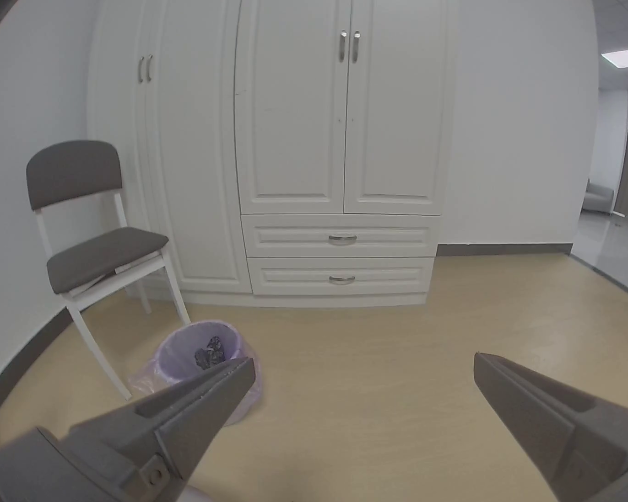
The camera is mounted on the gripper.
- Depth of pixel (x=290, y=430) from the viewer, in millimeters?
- 575 millimeters, roughly.
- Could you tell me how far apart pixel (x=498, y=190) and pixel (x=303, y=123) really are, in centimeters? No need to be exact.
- That's roughly 137 centimeters.
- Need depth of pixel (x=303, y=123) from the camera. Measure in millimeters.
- Pixel (x=303, y=123) sits about 765 millimeters away.
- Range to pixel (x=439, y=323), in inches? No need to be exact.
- Maybe 36 inches.
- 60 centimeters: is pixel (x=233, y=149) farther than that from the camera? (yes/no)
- Yes.
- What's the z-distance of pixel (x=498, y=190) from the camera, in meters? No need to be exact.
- 1.27 meters.
